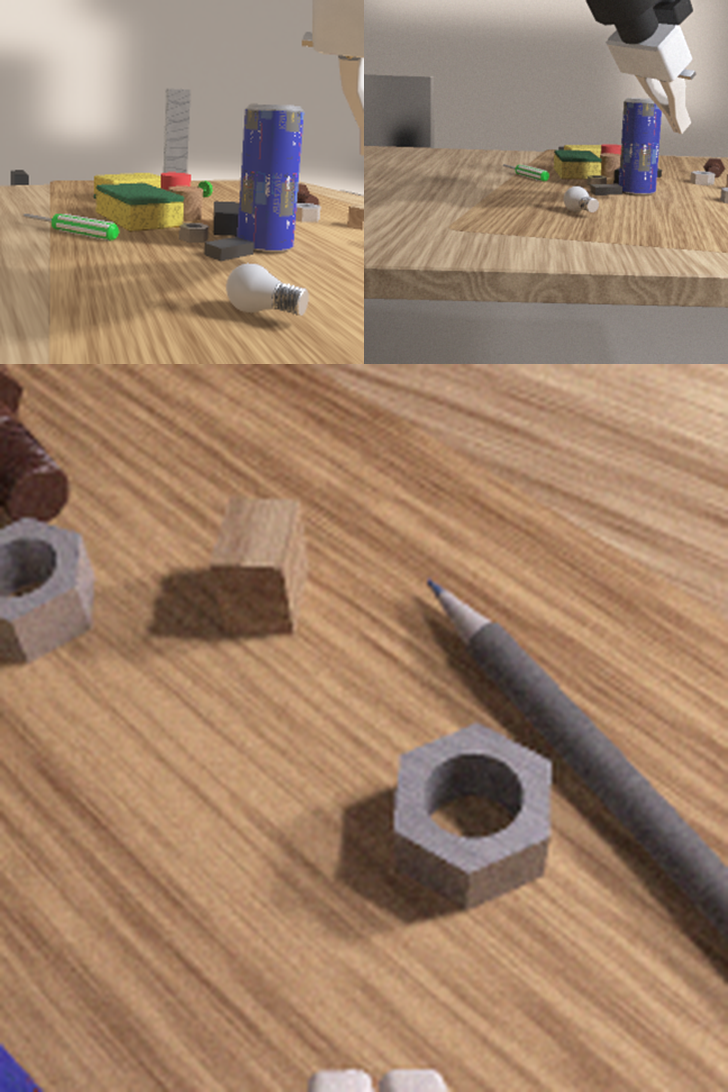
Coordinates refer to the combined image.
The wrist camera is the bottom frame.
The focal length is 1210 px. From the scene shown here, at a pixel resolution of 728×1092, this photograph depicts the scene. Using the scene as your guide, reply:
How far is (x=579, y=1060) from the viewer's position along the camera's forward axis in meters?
0.232

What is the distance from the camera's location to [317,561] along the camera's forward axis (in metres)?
0.314

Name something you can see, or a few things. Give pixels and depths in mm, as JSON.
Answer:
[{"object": "nut", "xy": [459, 778], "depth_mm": 263}, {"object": "pen", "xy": [639, 808], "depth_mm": 254}]

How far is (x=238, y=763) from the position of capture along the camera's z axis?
279mm

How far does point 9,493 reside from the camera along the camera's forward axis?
306 mm

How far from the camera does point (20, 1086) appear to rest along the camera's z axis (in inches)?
7.95

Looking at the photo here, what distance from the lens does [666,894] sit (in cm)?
25.2

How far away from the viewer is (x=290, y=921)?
0.254 metres

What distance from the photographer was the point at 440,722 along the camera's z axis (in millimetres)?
282
